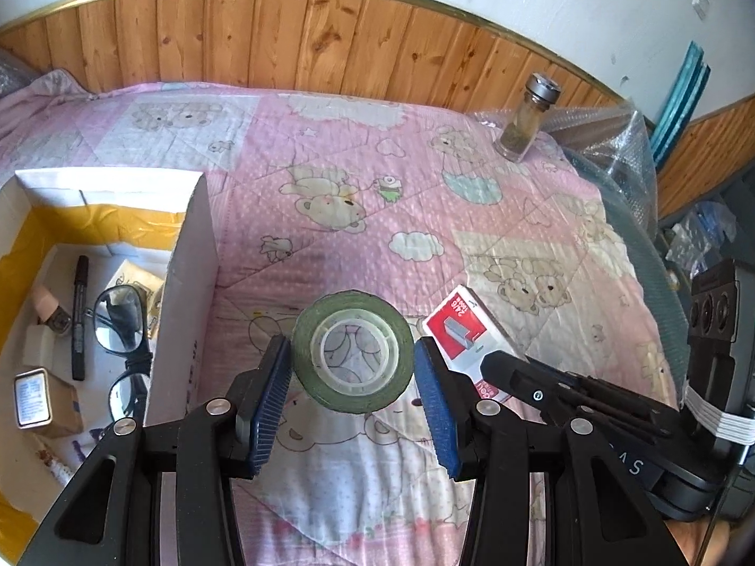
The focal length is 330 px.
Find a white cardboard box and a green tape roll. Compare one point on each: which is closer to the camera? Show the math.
White cardboard box: pixel (191, 279), depth ≈ 20.9 cm
Green tape roll: pixel (353, 350), depth ≈ 29.1 cm
Depths: 20.9 < 29.1
Answer: white cardboard box
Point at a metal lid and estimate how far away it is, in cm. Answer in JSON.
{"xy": [543, 88], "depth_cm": 45.4}
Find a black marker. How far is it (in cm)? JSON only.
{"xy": [80, 316], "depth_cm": 23.1}
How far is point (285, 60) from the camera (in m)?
0.515
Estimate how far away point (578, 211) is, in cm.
53.7
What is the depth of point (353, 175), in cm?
43.6
